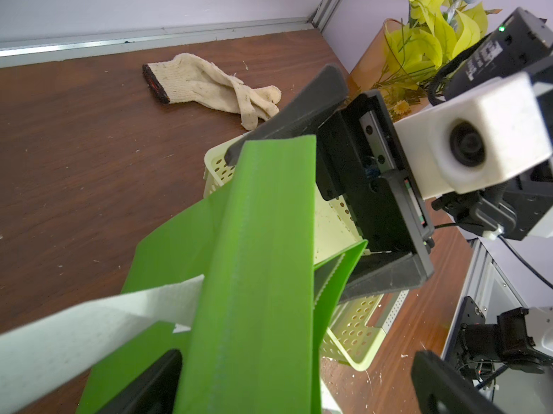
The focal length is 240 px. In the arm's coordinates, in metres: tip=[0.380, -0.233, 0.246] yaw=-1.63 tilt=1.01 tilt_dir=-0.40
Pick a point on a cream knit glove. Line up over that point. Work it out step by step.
Cream knit glove: at (185, 79)
Going straight down, the gripper lands at: (203, 347)
Offset right in the image ~ -0.087 m
Offset up in the image ~ 0.345 m
Image right, in the arm's axes = (cos(yaw), sin(yaw)) = (cos(-1.63), sin(-1.63)) = (-0.059, -0.998)
Image up, in the arm's axes = (-sin(yaw), cos(yaw)) = (0.998, -0.059)
Move = offset right * image right + offset up * image up = -0.087 * (-0.059, -0.998) + 0.345 * (0.998, -0.059) = (0.349, 0.066) m
Goal = tip + move = (0.380, -0.233) + (0.349, 0.066) = (0.729, -0.167) m
Distance to move = sqrt(0.349**2 + 0.066**2) = 0.355 m
Lined up before the move (within 0.02 m)? 0.355 >= 0.02, so no
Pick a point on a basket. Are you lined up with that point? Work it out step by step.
Basket: at (352, 340)
Going straight down, the gripper lands at: (203, 347)
Offset right in the image ~ 0.184 m
Offset up in the image ~ 0.007 m
Image right, in the arm's axes = (cos(yaw), sin(yaw)) = (cos(-1.63), sin(-1.63)) = (-0.059, -0.998)
Image up, in the arm's axes = (-sin(yaw), cos(yaw)) = (0.998, -0.059)
Move = offset right * image right + offset up * image up = 0.184 * (-0.059, -0.998) + 0.007 * (0.998, -0.059) = (-0.004, -0.184) m
Goal = tip + move = (0.380, -0.233) + (-0.004, -0.184) = (0.376, -0.417) m
Distance to move = sqrt((-0.004)**2 + (-0.184)**2) = 0.184 m
Lined up (within 0.02 m)? 0.184 >= 0.02, so no
